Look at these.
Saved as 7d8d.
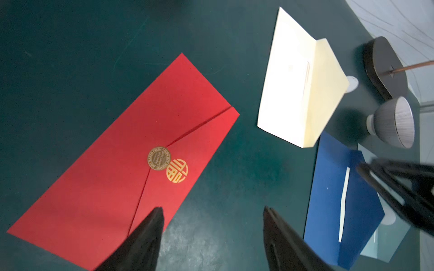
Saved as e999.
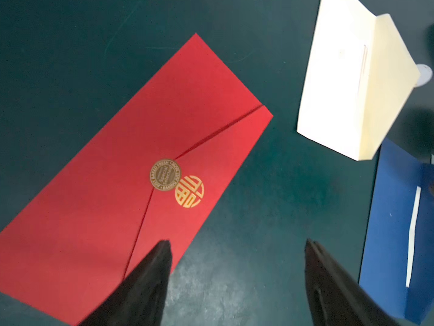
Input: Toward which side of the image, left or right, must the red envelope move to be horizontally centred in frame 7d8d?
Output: right
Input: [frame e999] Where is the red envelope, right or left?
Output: left
